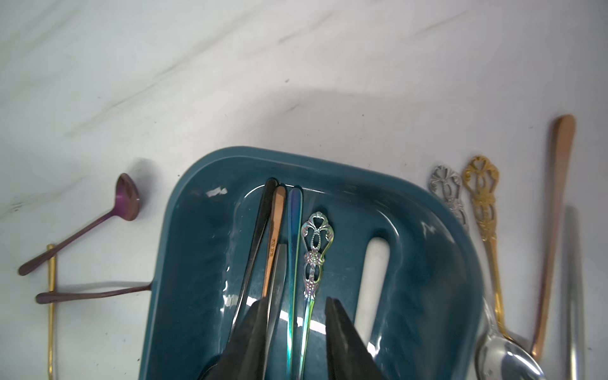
Operator: What's the camera's distance to the rainbow filigree spoon at (315, 250)? I need it in millimeters. Number only.
Robot: 165
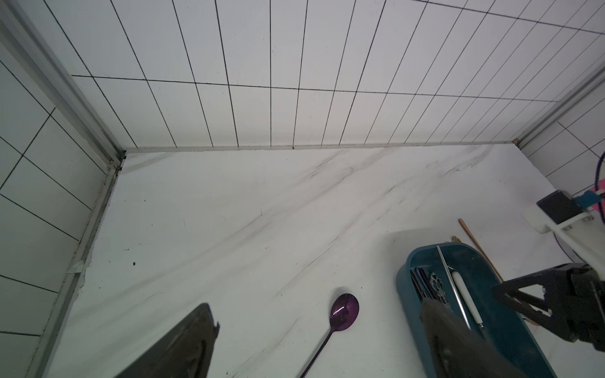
Operator: What's the camera's distance to the dark teal storage box at (404, 278)? I need it in millimeters. Number only.
Robot: 336
